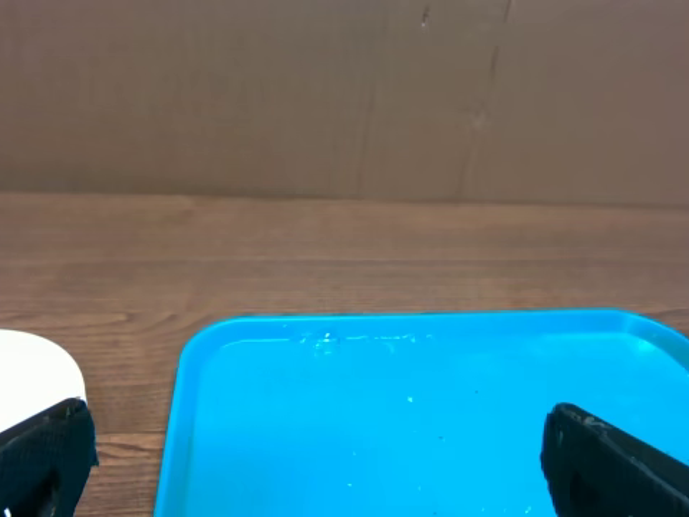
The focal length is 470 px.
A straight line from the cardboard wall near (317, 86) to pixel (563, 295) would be 35.3 centimeters long.
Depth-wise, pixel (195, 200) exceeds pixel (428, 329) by 18.9 centimeters.
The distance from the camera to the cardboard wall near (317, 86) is 55.0 centimeters.
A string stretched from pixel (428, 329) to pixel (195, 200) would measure 34.5 centimeters.
